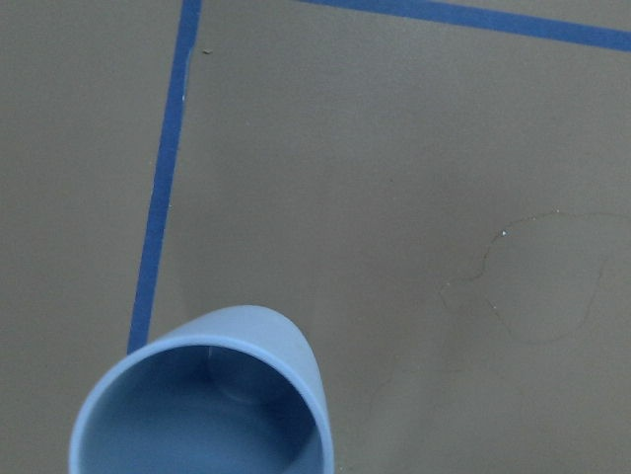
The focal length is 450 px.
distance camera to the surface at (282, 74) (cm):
23
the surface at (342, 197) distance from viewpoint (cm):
24
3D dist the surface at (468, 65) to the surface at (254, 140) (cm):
12
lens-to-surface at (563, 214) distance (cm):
24
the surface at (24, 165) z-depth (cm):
24
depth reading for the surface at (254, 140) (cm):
24
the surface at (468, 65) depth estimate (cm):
23
